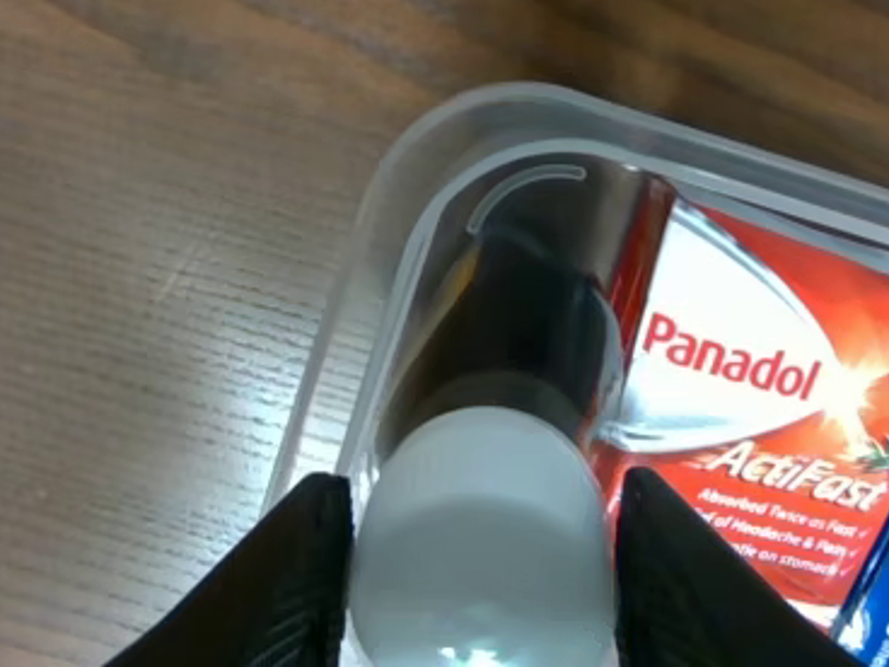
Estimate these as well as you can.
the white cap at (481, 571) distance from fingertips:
2.6 centimetres
